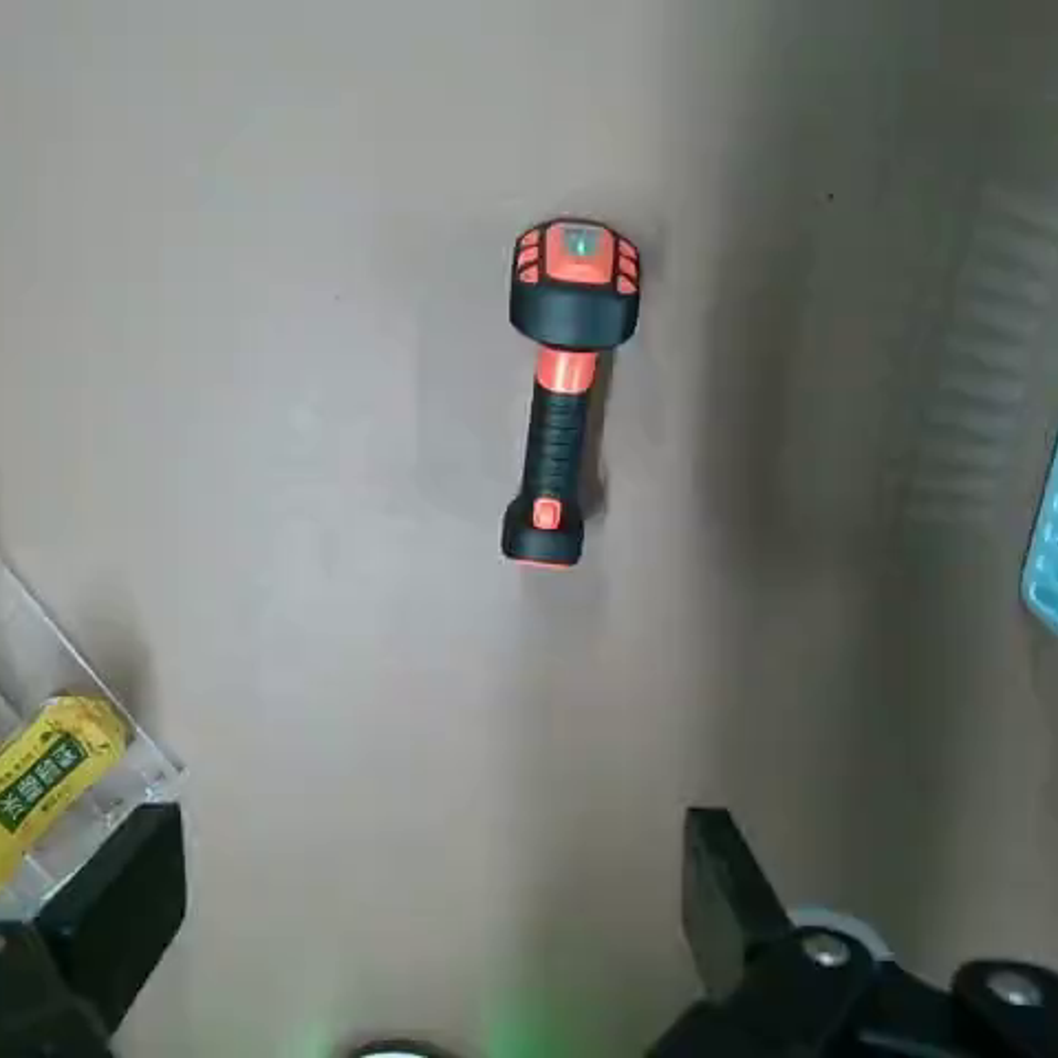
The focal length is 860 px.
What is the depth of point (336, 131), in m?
0.50
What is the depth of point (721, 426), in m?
0.54
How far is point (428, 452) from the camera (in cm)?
55.3
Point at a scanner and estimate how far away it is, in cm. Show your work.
Pixel: (552, 395)
Endpoints: (553, 566), (580, 219)
Size in the image = sqrt((580 - 553)^2 + (566 - 219)^2) = 348 px
Physical size ≈ 19.6 cm
Distance from the camera = focal length * physical size / size in the image = 860 * 19.6 / 348 = 48.4 cm
